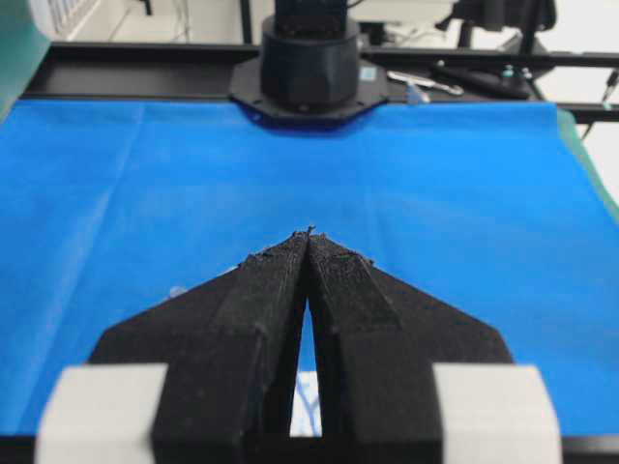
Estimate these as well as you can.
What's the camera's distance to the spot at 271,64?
approx. 30.0 inches
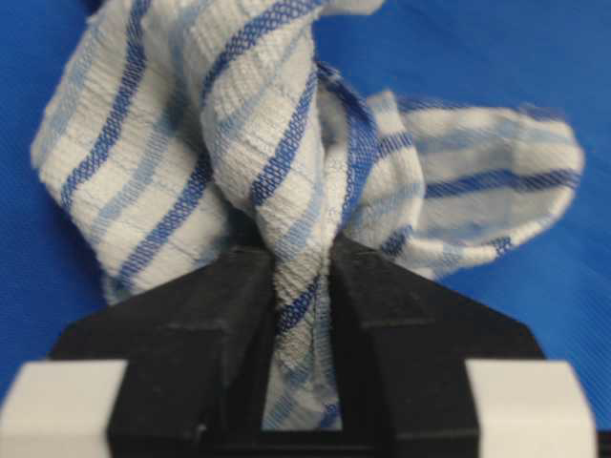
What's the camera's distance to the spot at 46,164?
approx. 6.0 inches
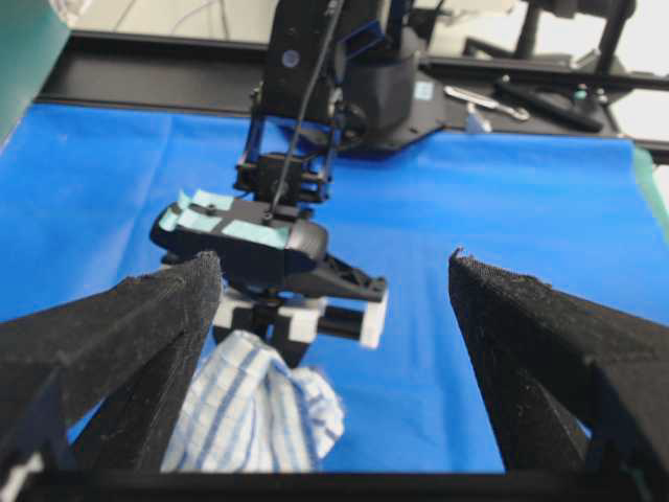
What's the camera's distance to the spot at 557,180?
approx. 28.1 inches
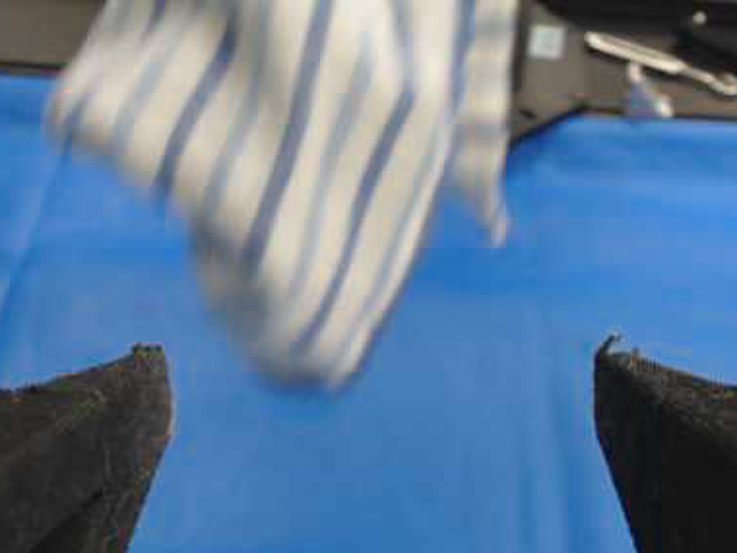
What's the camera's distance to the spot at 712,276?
approx. 26.1 inches
